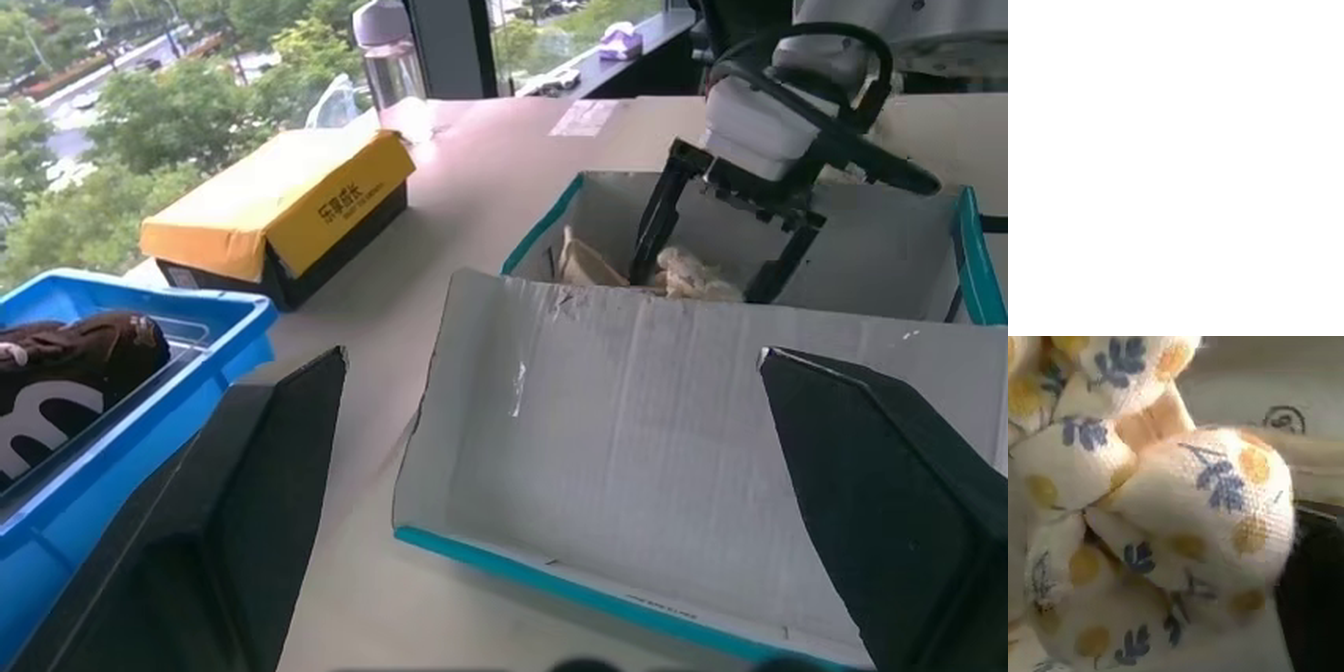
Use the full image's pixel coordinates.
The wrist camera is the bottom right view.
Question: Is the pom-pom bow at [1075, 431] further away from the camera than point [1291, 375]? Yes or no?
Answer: no

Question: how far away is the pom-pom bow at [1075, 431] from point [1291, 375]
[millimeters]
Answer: about 74 millimeters

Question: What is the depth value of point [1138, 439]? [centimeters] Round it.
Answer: about 9 centimeters

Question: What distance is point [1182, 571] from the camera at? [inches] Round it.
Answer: about 3 inches

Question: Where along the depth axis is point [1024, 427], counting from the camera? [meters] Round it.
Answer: about 0.08 meters

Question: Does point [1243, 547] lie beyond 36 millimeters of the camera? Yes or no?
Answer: yes

